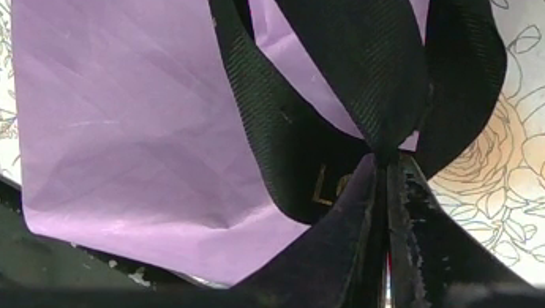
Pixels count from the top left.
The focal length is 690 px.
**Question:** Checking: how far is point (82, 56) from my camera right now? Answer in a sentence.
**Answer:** The photo places point (82, 56) at a depth of 18.6 centimeters.

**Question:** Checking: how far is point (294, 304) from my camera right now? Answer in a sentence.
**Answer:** The photo places point (294, 304) at a depth of 7.6 centimeters.

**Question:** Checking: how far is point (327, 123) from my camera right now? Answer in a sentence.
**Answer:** The photo places point (327, 123) at a depth of 14.5 centimeters.

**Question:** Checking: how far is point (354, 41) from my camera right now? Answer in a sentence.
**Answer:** The photo places point (354, 41) at a depth of 13.8 centimeters.

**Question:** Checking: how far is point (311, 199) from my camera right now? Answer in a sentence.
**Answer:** The photo places point (311, 199) at a depth of 14.9 centimeters.

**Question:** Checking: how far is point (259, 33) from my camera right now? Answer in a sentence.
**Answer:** The photo places point (259, 33) at a depth of 15.2 centimeters.

